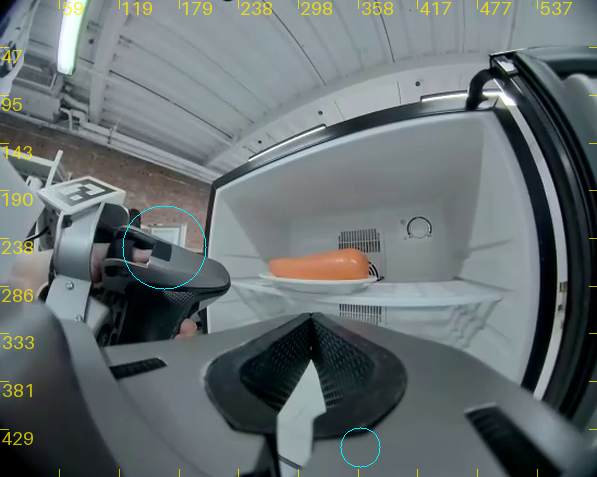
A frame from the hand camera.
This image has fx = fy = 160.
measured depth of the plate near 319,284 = 6.2 inches
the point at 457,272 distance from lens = 7.3 inches
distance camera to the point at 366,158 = 6.1 inches
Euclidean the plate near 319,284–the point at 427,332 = 9.7 inches
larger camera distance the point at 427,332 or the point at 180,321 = the point at 427,332
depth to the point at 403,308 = 9.9 inches
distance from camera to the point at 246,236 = 11.9 inches
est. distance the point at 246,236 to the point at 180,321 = 8.0 inches
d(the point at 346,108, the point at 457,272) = 83.2 inches
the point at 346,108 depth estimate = 61.2 inches
